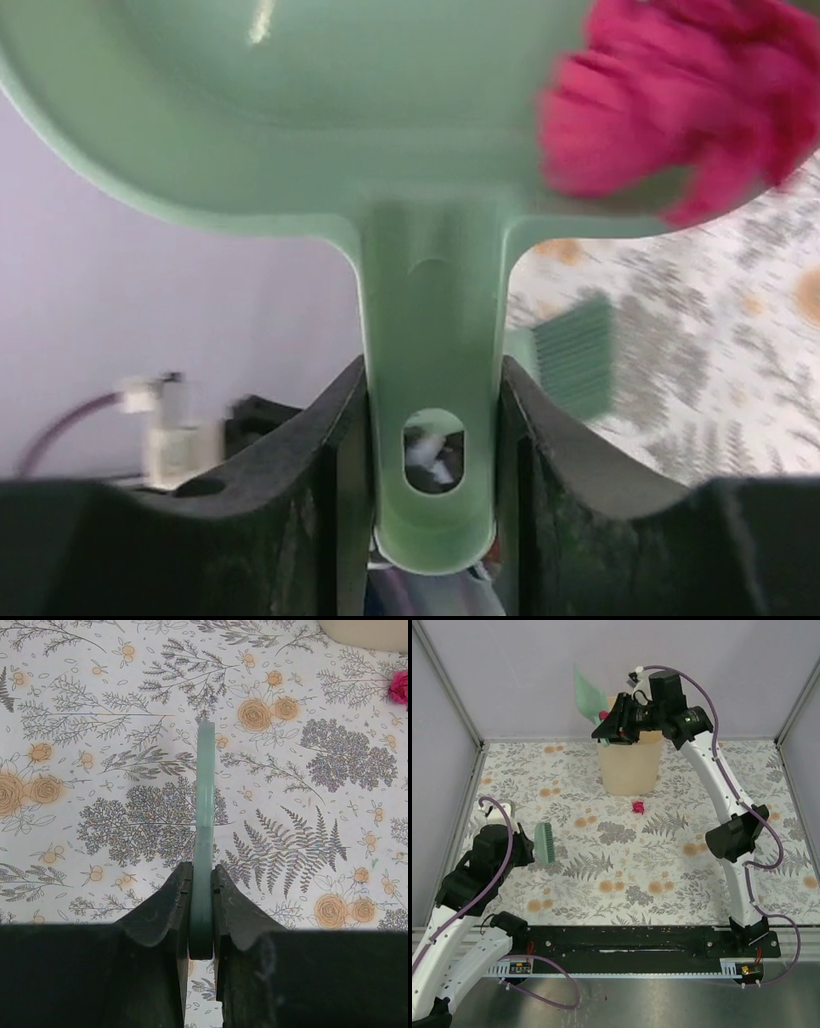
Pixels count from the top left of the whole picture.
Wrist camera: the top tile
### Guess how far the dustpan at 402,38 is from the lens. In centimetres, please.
11.6 centimetres

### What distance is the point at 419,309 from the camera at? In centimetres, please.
11.3 centimetres

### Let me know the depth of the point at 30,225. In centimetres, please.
62.1 centimetres

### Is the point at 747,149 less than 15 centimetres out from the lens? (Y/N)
Y

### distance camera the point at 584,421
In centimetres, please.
57.8 centimetres

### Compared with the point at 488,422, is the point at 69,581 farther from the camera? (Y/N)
N

